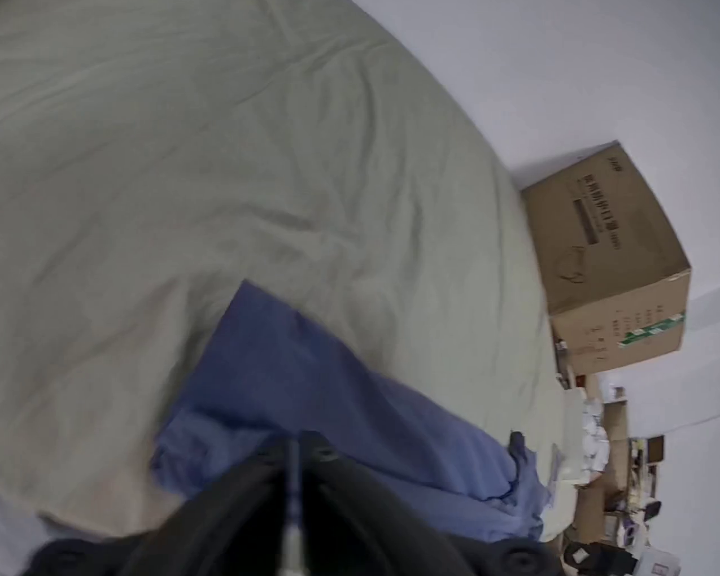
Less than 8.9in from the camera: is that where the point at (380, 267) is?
No.
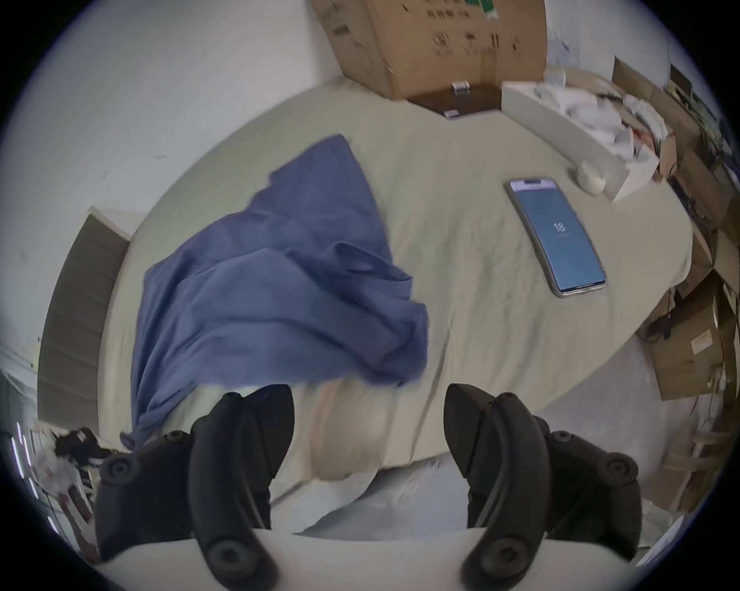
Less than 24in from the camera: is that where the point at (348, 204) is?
Yes.
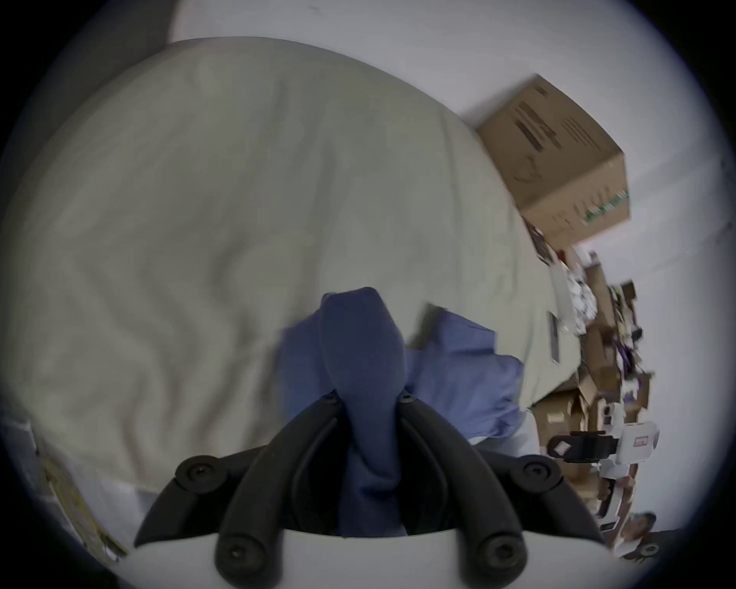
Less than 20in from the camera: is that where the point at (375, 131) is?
Yes.
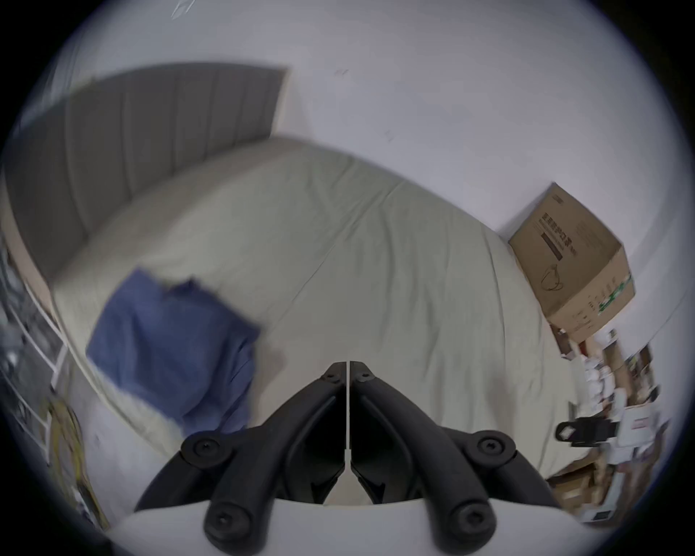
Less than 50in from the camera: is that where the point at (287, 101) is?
Yes.
